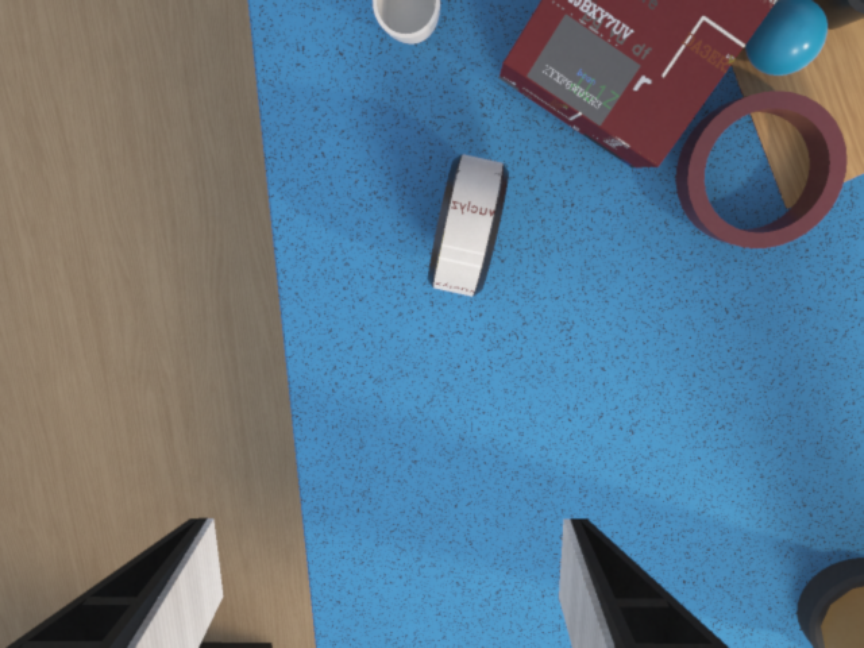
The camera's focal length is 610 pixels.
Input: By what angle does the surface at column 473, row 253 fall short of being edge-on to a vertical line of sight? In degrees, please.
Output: about 76 degrees
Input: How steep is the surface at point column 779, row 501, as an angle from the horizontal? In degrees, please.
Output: about 0 degrees
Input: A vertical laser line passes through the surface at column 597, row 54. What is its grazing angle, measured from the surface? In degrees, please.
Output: about 90 degrees
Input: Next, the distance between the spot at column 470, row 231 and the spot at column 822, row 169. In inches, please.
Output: about 9.3 inches
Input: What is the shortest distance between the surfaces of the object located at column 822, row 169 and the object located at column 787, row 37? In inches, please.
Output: about 0.4 inches
